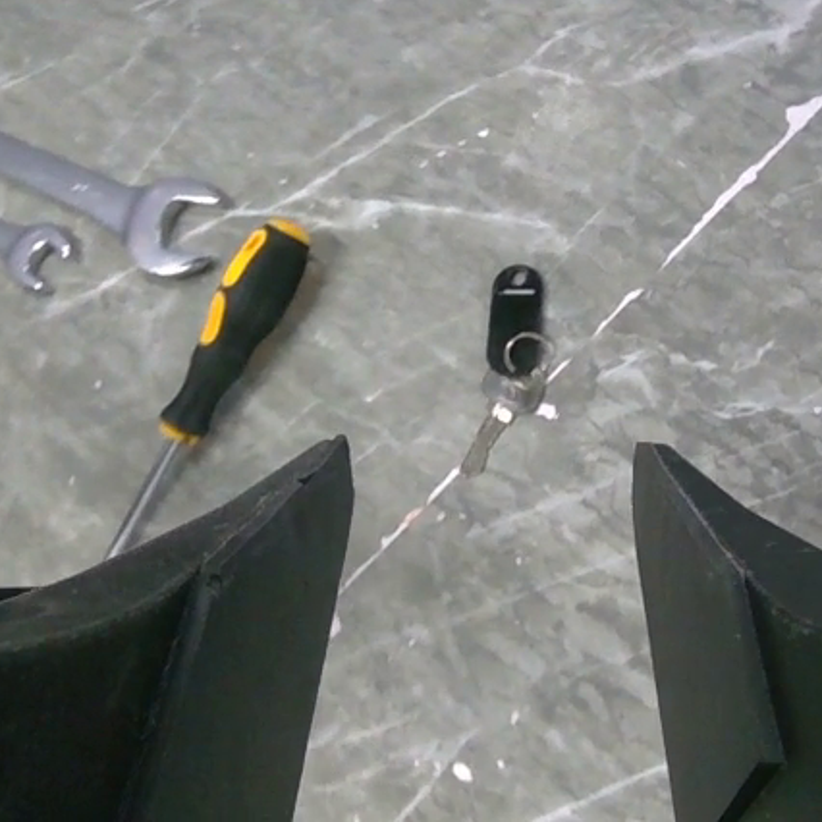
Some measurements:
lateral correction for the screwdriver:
0.104 m to the left
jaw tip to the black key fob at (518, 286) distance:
0.208 m
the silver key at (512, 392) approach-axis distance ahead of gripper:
0.129 m
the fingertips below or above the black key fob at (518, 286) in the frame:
below
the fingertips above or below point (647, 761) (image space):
above
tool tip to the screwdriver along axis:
0.166 m
